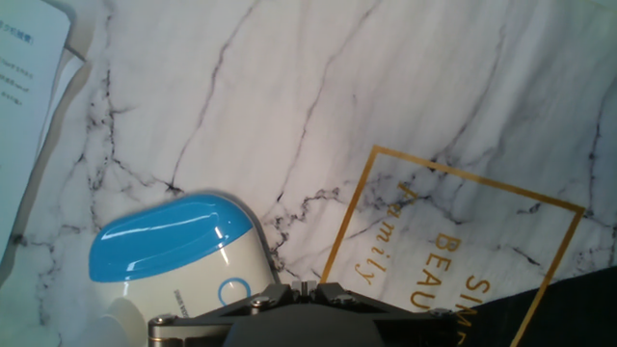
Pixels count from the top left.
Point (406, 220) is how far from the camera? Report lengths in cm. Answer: about 36.7 cm
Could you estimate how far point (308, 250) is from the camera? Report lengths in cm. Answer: about 38.2 cm
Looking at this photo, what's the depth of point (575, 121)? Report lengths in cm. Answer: about 33.8 cm
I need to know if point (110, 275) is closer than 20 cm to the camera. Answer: no
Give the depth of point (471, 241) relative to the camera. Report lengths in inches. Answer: about 14.3 in
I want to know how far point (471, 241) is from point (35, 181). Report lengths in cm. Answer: about 39.4 cm
